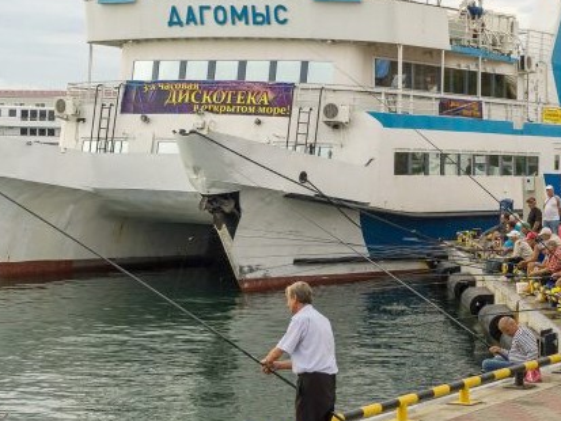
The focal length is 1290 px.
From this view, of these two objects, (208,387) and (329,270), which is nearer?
(208,387)

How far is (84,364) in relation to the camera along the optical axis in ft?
64.7

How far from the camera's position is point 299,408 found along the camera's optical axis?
32.2 ft

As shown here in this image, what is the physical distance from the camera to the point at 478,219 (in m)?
31.6

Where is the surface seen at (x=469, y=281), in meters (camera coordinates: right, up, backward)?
(3.85, -1.46, -26.15)

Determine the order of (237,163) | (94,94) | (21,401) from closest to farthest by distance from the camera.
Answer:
(21,401)
(237,163)
(94,94)

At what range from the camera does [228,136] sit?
24.7 m

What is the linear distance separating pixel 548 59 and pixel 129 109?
1481cm

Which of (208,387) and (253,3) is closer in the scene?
(208,387)

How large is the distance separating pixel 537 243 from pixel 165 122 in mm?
8840

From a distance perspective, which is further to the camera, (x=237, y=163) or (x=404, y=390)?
(x=237, y=163)

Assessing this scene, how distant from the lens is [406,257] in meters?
29.5

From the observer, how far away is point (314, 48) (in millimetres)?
28931

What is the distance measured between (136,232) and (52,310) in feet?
18.4

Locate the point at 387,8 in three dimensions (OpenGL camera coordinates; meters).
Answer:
(2.41, 4.53, -28.87)

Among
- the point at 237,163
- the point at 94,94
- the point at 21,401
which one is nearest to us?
the point at 21,401

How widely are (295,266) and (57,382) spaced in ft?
33.0

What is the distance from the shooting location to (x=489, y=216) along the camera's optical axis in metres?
31.8

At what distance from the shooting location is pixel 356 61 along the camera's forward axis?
29.1 metres

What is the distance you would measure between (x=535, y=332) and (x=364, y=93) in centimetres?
1094

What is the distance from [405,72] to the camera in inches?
1206

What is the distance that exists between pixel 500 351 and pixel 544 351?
1.04 meters

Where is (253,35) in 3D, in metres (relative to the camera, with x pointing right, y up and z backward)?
(-0.61, 3.91, -28.89)
